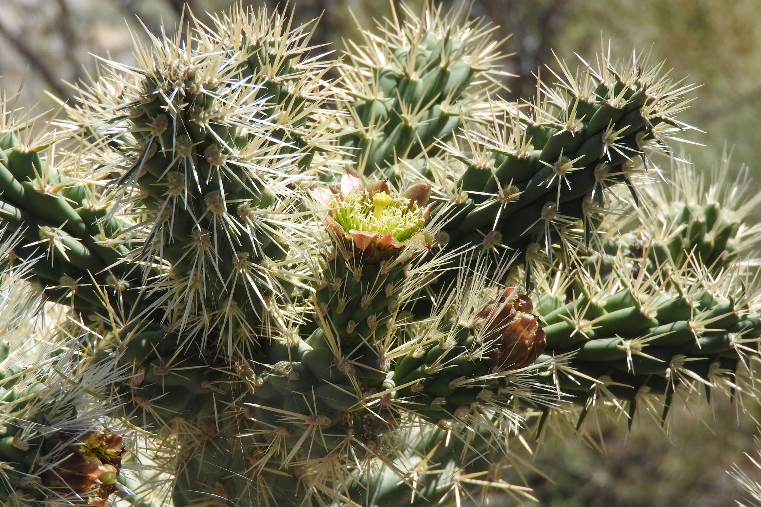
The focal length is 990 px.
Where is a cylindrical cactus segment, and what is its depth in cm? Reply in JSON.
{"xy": [220, 170], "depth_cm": 32.0}
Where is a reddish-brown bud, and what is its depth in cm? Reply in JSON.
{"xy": [511, 331], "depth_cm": 34.4}
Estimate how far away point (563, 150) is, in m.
0.35
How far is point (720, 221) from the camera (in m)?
0.44
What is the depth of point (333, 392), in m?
0.34
